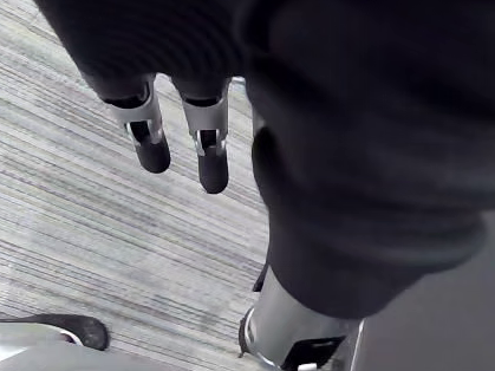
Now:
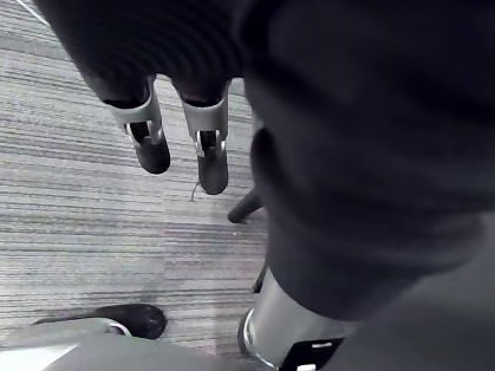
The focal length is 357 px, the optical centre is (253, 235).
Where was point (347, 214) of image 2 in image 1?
on the gripper
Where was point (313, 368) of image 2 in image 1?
on the gripper
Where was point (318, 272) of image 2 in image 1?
on the gripper
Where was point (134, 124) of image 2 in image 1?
on the gripper
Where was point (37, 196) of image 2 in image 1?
[154, 199]
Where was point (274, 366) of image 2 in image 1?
on the gripper
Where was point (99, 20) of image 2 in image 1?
on the gripper
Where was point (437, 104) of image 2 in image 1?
on the gripper
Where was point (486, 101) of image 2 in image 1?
on the gripper
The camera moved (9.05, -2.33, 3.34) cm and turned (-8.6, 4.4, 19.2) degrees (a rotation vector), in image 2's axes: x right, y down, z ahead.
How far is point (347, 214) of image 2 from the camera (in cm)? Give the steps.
Same point in image 1: it moves with the camera, so can't triangulate
Depth by eye ≈ 6.3 cm
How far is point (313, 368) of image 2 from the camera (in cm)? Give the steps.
Same point in image 1: it moves with the camera, so can't triangulate
Depth by eye ≈ 12.4 cm
